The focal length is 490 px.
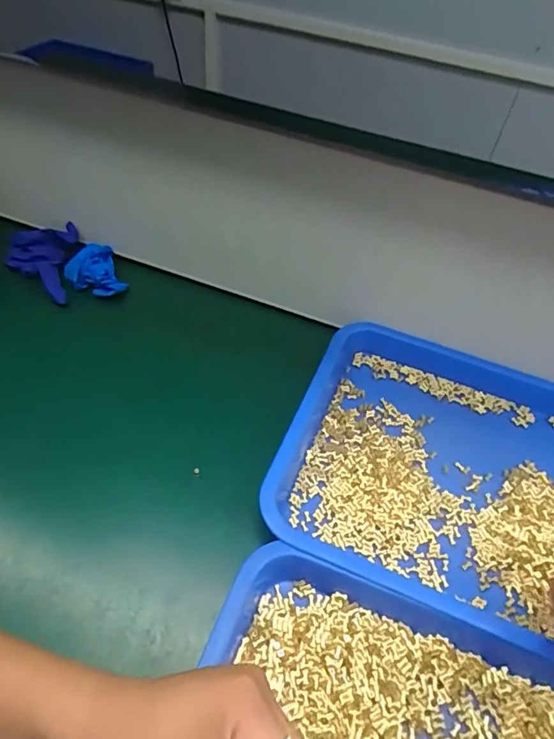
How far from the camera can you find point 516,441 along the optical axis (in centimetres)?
53.5

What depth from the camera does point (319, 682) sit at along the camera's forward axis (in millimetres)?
369

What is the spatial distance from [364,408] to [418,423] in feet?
0.196

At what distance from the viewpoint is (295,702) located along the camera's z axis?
1.179 feet

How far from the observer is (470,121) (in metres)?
1.642

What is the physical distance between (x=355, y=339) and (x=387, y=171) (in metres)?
0.227

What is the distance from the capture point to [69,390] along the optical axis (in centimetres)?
76.8

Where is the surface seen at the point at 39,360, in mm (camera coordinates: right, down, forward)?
(-350, -13, 725)

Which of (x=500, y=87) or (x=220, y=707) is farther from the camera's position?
(x=500, y=87)

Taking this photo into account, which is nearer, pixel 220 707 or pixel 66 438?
pixel 220 707

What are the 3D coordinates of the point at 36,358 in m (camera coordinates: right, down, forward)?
(-0.354, -0.015, 0.721)

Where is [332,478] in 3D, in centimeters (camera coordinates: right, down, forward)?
(5.5, 10.7, 48.3)

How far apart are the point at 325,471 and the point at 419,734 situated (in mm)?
216

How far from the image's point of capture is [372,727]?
0.353m

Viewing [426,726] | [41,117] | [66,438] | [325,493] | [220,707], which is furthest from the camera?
[66,438]

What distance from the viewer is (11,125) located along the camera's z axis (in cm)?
59.6

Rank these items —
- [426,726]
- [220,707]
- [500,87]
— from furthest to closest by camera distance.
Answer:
[500,87]
[426,726]
[220,707]

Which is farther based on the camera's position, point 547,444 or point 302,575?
point 547,444

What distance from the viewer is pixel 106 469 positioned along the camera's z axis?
0.855m

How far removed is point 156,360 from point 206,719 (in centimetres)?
56.5

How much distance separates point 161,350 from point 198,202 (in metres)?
0.307

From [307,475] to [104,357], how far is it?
1.317ft

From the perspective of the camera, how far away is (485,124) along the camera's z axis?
5.353ft
